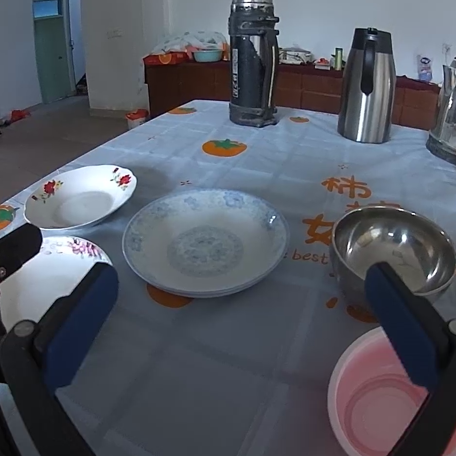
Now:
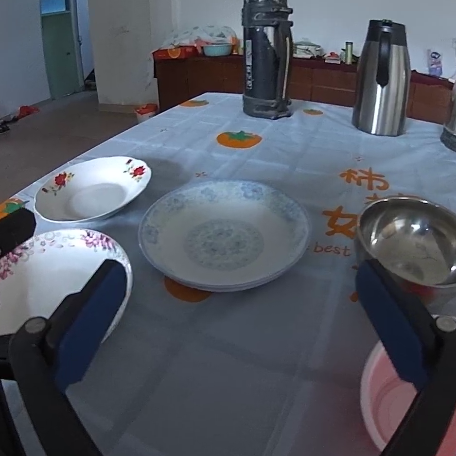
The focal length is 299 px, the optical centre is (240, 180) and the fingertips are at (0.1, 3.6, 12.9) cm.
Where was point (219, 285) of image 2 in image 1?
[198, 291]
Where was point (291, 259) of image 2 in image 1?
[269, 266]
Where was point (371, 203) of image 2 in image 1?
[348, 212]
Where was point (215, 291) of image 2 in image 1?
[195, 297]
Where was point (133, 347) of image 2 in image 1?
[119, 351]
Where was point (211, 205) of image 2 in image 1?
[194, 214]
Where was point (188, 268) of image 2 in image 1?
[170, 275]
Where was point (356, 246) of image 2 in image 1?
[331, 254]
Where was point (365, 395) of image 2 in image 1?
[333, 399]
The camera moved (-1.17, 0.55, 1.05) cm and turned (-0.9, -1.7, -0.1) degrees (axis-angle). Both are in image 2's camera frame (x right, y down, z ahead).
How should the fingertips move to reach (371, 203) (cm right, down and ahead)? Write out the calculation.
Same point in image 1: (348, 212)
Lens distortion: too large to triangulate
Estimated depth ≈ 27.3 cm
Right of the camera ≈ 12.9 cm
Down from the camera ≈ 2.3 cm
Offset = (right, down, depth) − fingertips = (12.9, 2.3, 27.3) − (0.1, 3.6, 12.9) = (12.8, -1.3, 14.4) cm
Between the fingers? no
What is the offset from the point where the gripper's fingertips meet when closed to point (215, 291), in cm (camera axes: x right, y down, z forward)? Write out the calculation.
Same point in image 1: (195, 297)
Lens distortion: too large to triangulate
Estimated depth ≈ 23.3 cm
Right of the camera ≈ -2.0 cm
Down from the camera ≈ 9.1 cm
Offset = (right, down, depth) − fingertips = (-2.0, 9.1, 23.3) − (0.1, 3.6, 12.9) = (-2.1, 5.5, 10.4) cm
Between the fingers? no
